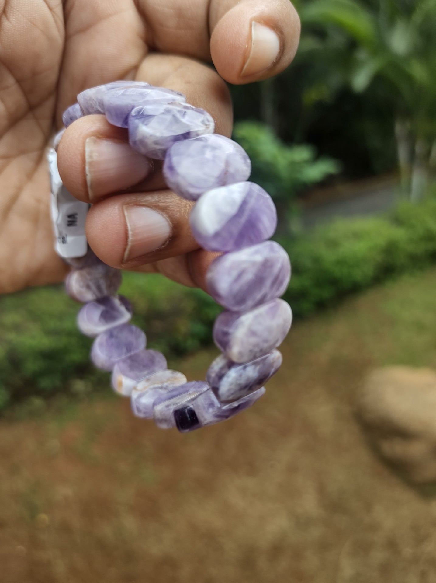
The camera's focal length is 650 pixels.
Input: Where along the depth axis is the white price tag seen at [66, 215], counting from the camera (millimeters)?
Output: 169 millimetres
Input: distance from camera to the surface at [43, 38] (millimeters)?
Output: 178 millimetres
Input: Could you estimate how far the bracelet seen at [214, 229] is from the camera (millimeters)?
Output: 120 millimetres
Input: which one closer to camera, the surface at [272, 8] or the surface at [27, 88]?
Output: the surface at [272, 8]
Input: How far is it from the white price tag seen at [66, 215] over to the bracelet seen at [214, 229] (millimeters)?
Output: 63 millimetres
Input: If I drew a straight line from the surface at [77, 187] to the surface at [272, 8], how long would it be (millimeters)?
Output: 61 millimetres
